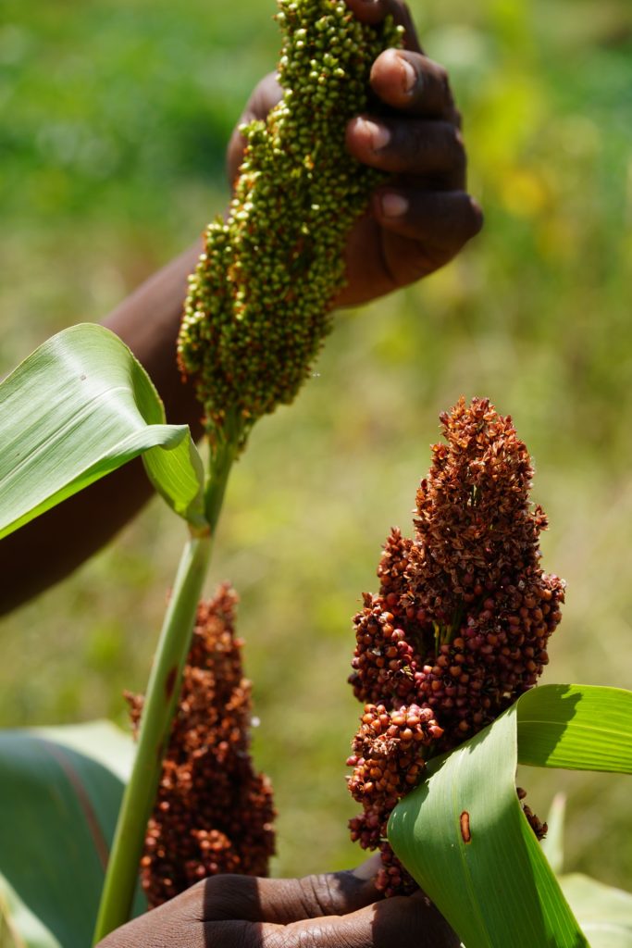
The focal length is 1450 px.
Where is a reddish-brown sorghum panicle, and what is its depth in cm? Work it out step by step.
Position in the image: (450, 618)
Edge pixels: (378, 883), (507, 417)
Span in pixels = √((507 - 378)² + (883 - 417)²) = 484 px
Physical span ≈ 19.0 cm
Depth = focal length × physical span / span in pixels = 1450 × 19.0 / 484 = 56.9 cm
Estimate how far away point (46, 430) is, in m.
0.58
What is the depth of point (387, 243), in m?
0.80
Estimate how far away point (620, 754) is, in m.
0.56
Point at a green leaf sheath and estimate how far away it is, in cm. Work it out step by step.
Position in the image: (154, 738)
Edge pixels: (100, 940), (199, 539)
Span in pixels = √((199 - 100)² + (940 - 539)²) = 413 px
Physical span ≈ 19.9 cm
Depth = focal length × physical span / span in pixels = 1450 × 19.9 / 413 = 69.9 cm
